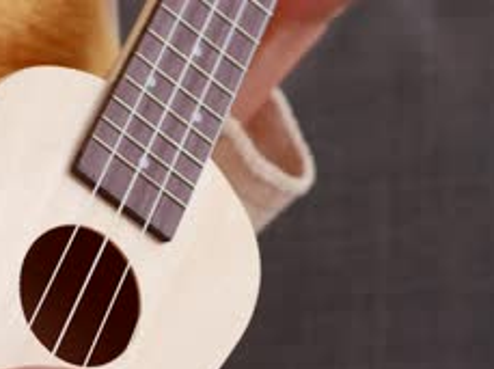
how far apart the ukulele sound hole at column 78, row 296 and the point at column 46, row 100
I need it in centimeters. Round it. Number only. 7
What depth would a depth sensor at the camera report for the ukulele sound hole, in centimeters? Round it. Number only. 97
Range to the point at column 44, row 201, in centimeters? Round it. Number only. 97
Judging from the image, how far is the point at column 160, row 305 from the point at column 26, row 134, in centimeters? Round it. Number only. 8
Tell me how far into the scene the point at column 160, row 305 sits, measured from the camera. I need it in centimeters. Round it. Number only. 100
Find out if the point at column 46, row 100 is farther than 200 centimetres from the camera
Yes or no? No
